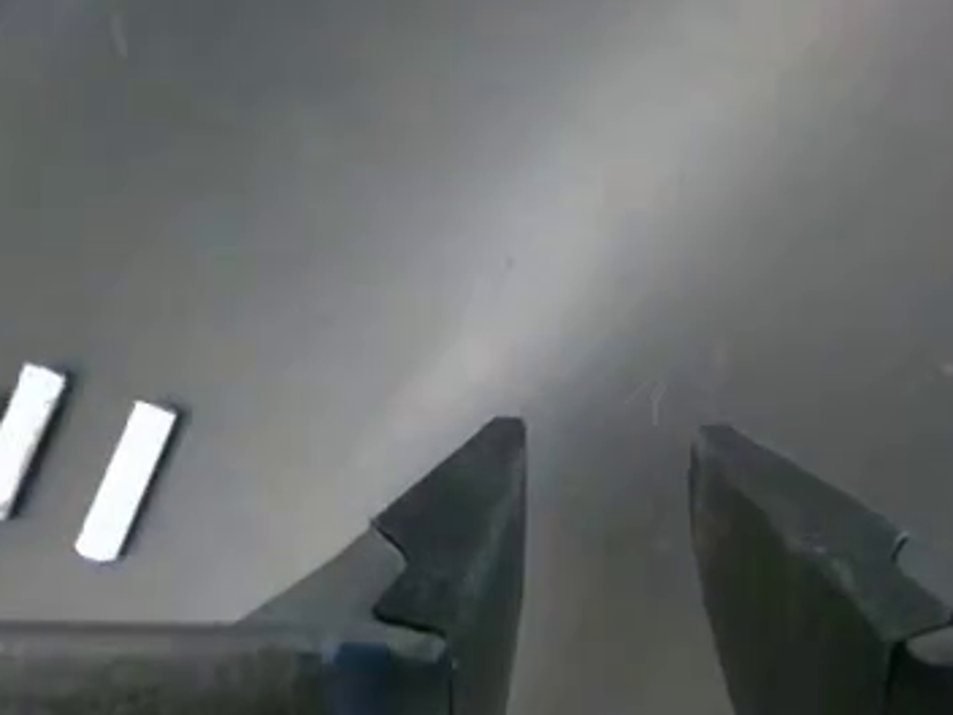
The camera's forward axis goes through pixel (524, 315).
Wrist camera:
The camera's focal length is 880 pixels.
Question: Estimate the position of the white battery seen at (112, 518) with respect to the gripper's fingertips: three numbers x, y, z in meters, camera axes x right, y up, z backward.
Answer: (-0.117, -0.033, -0.115)

